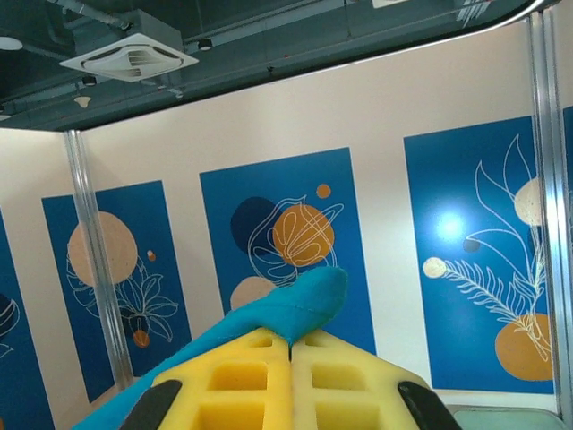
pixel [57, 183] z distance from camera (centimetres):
102.1
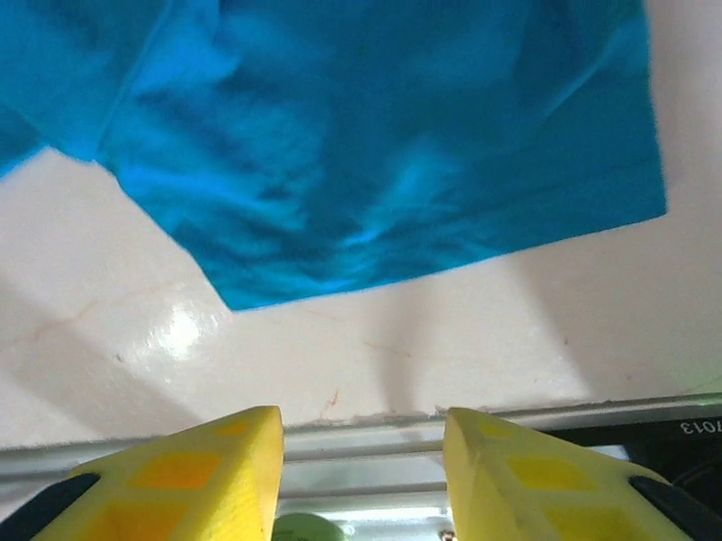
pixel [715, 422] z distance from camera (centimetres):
18.9
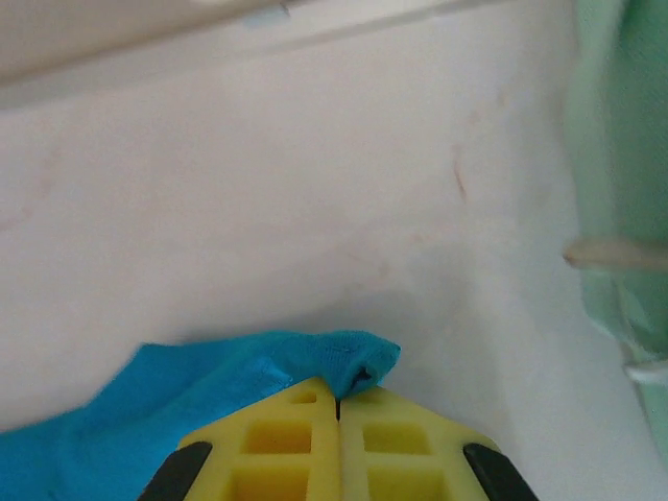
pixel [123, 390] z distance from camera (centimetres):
20.1
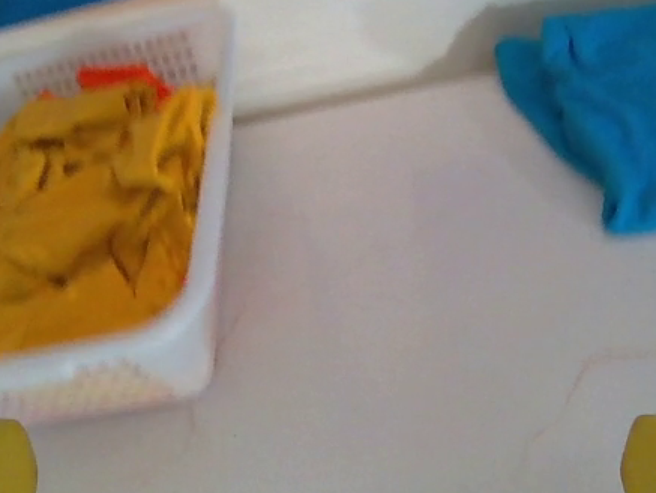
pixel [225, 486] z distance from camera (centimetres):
31.0
